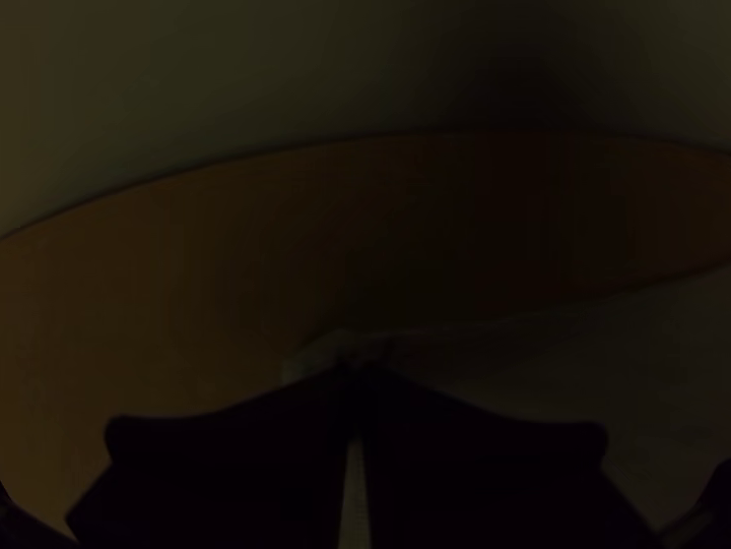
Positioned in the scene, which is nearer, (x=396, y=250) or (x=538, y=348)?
(x=538, y=348)

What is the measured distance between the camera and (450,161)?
0.15 m

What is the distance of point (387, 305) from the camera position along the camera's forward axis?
12.6 centimetres

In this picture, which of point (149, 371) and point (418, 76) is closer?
point (149, 371)

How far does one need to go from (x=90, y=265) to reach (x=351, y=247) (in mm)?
134

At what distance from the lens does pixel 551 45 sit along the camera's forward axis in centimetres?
13.7

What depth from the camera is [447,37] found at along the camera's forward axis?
0.14m

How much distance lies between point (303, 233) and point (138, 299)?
79 millimetres

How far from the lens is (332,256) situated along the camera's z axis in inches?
5.29

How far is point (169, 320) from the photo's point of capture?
0.13 meters

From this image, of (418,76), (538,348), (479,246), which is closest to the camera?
(538,348)

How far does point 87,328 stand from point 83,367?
0.062 feet

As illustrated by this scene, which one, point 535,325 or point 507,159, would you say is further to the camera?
point 507,159

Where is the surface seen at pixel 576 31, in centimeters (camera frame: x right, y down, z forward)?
(11.4, -13.1, 12.8)

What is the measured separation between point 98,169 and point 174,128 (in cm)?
6.2

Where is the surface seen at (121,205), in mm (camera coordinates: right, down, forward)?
(-130, -37, 152)

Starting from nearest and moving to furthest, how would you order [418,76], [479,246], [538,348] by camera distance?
[538,348] < [479,246] < [418,76]

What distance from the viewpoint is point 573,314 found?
0.378 feet

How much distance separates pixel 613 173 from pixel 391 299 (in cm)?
14.1

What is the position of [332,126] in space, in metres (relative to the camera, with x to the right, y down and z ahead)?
(-0.017, -0.079, 0.175)

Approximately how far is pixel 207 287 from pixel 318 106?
0.10 metres

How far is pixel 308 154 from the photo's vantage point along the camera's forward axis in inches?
6.11

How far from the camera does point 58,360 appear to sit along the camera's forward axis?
12.0 centimetres
